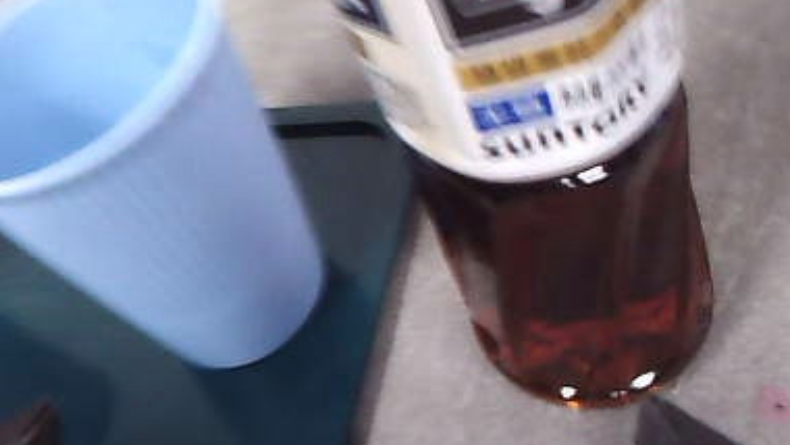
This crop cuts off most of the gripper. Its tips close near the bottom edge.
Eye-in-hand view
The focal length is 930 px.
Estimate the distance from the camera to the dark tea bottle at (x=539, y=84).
15.9cm.

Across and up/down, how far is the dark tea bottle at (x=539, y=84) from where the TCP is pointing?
Right by 3.2cm / up by 3.4cm.

